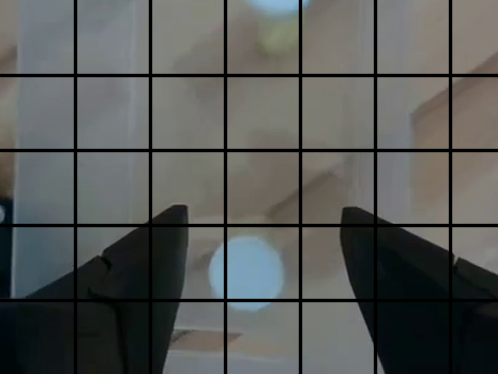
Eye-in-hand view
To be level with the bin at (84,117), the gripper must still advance 4.7 in.
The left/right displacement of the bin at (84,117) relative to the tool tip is 3.7 in left.
